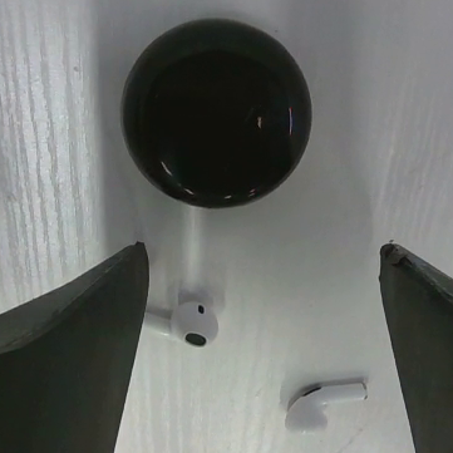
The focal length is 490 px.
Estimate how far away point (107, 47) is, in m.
0.13
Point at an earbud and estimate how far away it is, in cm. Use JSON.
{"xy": [308, 410], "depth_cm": 18.5}
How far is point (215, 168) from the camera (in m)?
0.13
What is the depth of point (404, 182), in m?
0.16
